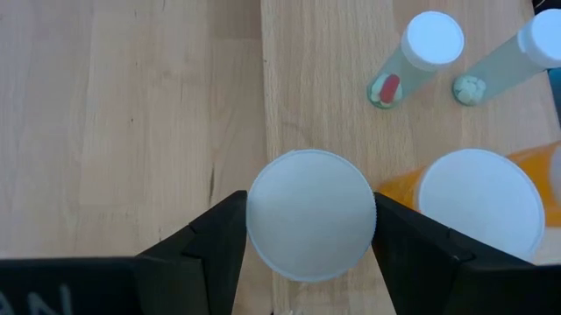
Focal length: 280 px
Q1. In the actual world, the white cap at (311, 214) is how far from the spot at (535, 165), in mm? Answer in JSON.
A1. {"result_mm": 111}

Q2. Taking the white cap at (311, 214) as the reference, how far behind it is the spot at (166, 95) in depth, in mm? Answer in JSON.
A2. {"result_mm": 130}

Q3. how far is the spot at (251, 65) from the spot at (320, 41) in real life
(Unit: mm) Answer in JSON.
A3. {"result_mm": 67}

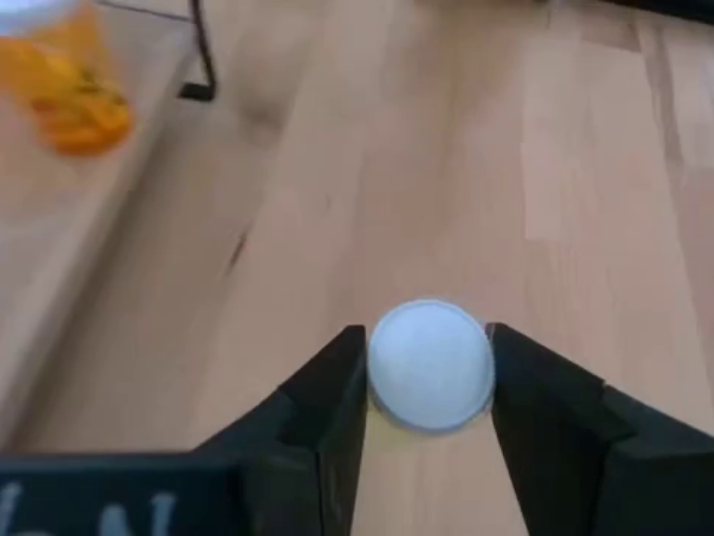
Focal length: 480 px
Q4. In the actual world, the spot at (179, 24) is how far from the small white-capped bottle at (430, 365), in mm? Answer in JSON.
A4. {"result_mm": 240}

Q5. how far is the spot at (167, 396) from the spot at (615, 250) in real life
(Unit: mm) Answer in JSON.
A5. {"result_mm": 236}

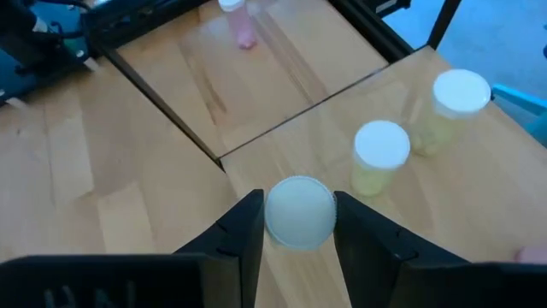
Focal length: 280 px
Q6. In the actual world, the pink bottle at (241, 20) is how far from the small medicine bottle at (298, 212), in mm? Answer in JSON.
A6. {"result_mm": 271}

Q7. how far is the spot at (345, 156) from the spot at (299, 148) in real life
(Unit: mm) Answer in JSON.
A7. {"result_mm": 35}

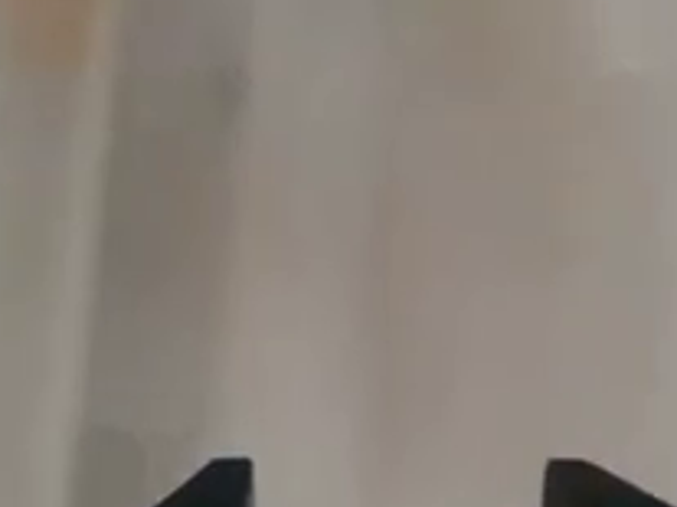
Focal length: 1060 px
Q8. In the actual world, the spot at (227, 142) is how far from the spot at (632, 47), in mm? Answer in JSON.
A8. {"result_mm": 178}

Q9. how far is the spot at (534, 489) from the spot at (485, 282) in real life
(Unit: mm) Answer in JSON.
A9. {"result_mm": 75}

